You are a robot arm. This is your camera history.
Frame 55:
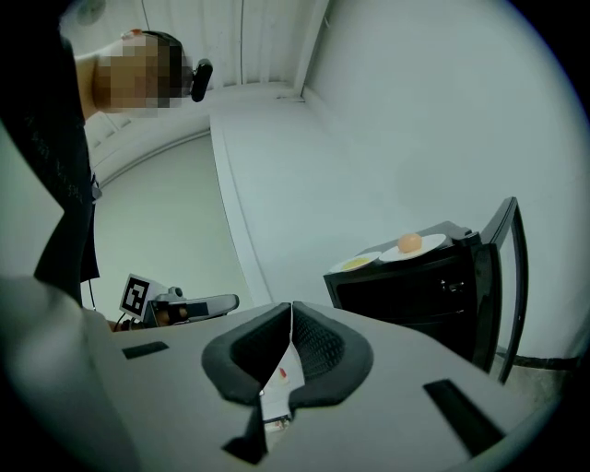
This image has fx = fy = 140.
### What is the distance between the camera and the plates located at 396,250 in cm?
Approximately 29.6 cm

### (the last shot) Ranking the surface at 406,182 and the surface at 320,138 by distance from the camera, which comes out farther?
The surface at 320,138

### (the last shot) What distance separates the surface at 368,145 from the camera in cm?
Approximately 84.0 cm

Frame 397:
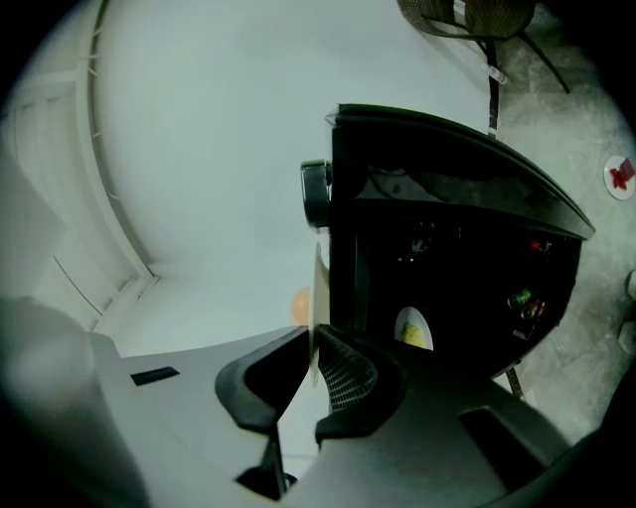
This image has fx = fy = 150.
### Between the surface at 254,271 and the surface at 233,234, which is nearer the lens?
The surface at 233,234

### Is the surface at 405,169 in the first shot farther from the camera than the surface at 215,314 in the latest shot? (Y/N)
N

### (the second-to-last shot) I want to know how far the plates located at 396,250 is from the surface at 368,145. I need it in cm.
Approximately 91.8 cm

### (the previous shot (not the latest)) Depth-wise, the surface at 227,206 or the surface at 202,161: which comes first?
The surface at 227,206

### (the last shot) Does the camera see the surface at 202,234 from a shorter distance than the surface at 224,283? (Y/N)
Y

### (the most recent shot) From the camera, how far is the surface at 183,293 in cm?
Approximately 92.2 cm

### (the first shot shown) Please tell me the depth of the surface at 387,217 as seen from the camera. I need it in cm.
Approximately 89.4 cm

